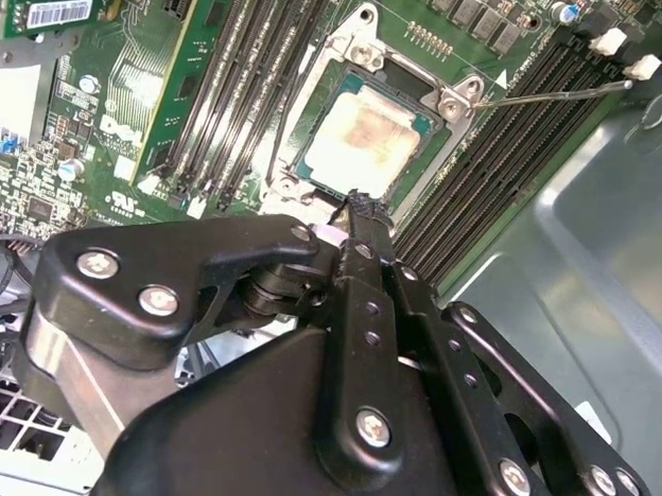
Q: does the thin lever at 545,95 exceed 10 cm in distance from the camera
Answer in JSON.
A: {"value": true}
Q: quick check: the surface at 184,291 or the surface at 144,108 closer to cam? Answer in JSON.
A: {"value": "surface at 184,291"}
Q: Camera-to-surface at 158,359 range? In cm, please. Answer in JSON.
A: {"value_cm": 6.7}
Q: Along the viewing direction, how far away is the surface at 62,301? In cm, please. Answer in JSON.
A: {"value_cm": 6.3}
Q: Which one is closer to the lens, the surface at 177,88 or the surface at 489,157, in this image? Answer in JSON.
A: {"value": "surface at 177,88"}
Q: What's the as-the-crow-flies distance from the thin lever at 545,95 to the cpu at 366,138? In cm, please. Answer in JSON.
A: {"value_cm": 8.0}
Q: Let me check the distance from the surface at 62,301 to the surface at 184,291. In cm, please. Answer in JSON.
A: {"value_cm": 1.8}
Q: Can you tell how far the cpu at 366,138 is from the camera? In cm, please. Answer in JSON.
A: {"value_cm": 19.0}
